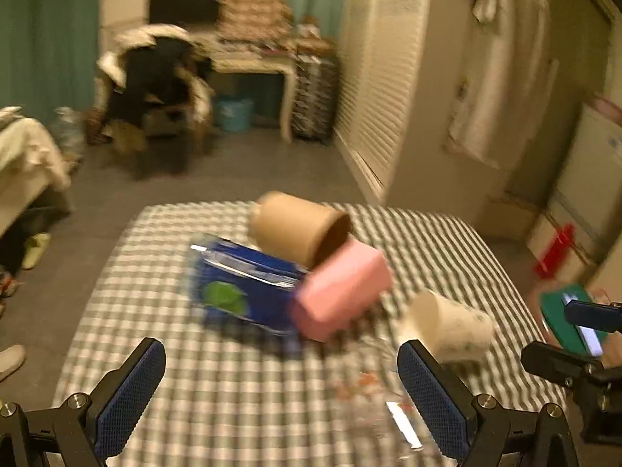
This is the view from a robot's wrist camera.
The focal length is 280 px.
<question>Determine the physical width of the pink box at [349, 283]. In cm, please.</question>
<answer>Roughly 6.0 centimetres.</answer>
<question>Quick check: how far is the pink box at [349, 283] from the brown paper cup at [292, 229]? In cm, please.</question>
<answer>Roughly 7.7 centimetres.</answer>
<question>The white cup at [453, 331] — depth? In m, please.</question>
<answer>Roughly 0.204 metres.</answer>
